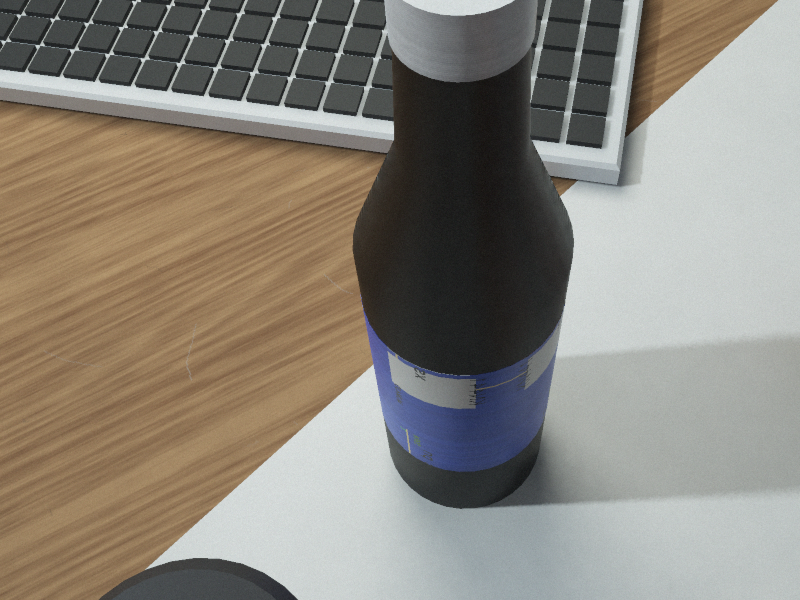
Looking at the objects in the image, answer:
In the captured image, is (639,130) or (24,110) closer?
(639,130)

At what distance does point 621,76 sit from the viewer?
450 mm

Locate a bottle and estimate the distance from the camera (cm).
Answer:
[463, 253], 22.7 cm

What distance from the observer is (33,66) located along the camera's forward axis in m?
0.472

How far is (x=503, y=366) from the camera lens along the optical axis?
263 millimetres

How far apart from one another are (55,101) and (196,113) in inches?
3.00

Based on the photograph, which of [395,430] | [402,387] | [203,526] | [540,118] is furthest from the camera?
[540,118]

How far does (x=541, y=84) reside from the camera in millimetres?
446

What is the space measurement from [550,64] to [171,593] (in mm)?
309

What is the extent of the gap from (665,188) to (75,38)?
29.9 cm

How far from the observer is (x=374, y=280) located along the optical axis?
24.8 centimetres

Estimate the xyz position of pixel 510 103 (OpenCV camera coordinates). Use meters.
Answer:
(0.023, -0.041, 0.197)

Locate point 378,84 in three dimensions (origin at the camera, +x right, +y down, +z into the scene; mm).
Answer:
(-10, -102, 453)

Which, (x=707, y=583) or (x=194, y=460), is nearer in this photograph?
(x=707, y=583)

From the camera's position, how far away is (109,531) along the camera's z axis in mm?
366

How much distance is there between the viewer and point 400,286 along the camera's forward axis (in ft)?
0.789

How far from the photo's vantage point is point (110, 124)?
47.3cm

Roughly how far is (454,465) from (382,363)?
0.059 metres
